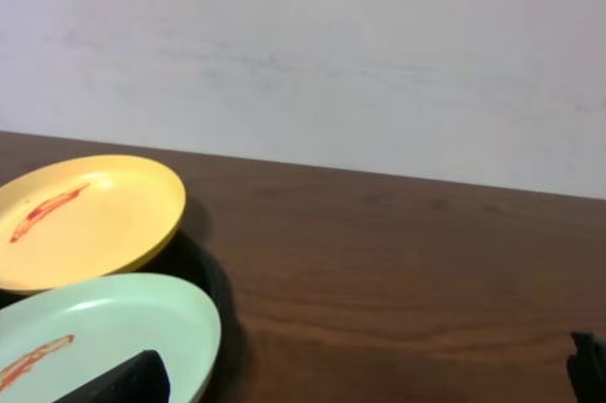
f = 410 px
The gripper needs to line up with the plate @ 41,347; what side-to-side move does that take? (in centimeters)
left 21.6 centimeters
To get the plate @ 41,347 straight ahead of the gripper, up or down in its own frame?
down
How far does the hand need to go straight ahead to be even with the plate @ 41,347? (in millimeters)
144 millimeters
